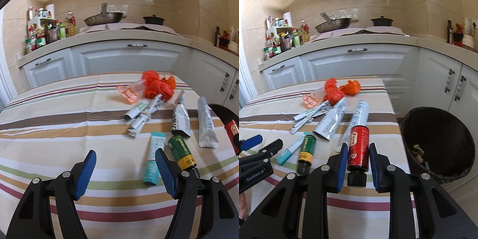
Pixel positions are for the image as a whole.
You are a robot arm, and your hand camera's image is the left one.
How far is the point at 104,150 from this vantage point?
158 millimetres

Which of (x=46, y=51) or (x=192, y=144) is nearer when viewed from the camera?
(x=192, y=144)

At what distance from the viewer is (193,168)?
0.107 meters

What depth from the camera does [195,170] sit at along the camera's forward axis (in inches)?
4.13

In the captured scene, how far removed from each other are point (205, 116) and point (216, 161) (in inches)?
3.41

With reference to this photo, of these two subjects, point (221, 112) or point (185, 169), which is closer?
point (185, 169)

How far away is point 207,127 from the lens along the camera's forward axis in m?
0.152

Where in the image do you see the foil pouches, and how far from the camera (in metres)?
[181, 117], 0.171 metres

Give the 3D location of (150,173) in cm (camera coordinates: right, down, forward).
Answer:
(3.5, 6.1, 11.5)

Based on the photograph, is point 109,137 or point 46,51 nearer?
point 109,137

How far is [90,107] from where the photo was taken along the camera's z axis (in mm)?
238

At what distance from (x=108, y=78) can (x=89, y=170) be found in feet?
1.071

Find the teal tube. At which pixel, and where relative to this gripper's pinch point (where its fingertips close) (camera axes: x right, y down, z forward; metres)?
(152, 170), offset (0.031, 0.019, -0.012)

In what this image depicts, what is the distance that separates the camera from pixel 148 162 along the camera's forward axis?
0.423 feet

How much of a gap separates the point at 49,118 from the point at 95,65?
52.6 centimetres

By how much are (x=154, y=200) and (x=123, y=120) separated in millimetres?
139

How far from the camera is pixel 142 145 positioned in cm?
16.1

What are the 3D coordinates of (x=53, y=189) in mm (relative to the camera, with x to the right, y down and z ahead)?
(-50, 51, 62)

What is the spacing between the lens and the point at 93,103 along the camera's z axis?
0.823 feet
